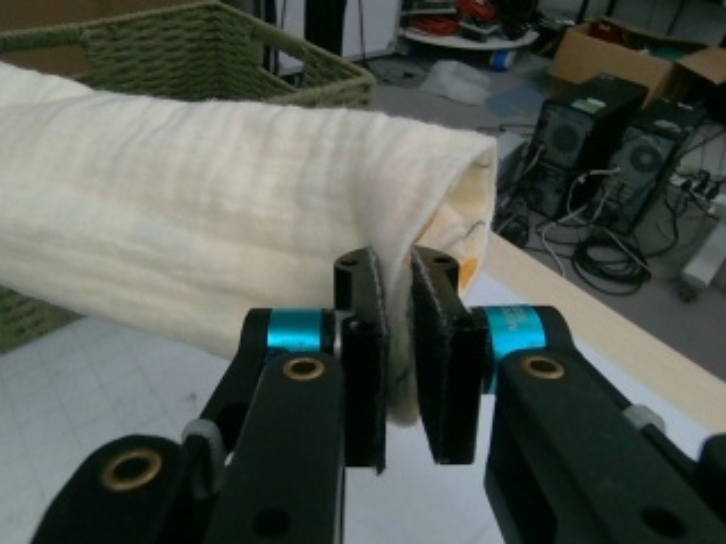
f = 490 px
At what distance from the camera does the spot at pixel x=507, y=449 appear? Use cm.
6.9 cm
I want to know how far the spot at pixel x=432, y=148 is from the camera. Use cm.
11.5 cm
Find out if the spot at pixel x=568, y=82 is farther than 400 cm from the camera
No
